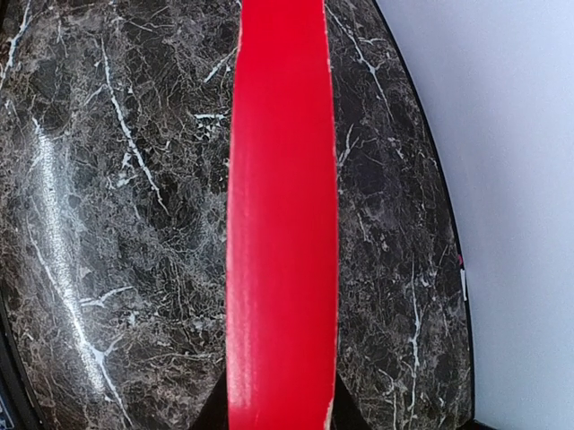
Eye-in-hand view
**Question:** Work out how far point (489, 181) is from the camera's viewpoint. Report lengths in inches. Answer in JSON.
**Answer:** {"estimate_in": 17}

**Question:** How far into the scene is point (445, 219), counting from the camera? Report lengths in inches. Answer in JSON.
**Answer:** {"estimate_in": 20}

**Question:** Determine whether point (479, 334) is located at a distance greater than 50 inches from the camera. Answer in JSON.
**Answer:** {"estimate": false}

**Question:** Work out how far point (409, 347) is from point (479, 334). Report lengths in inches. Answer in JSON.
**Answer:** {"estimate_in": 8}

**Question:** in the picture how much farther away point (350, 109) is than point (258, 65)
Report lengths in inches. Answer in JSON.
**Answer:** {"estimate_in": 15}

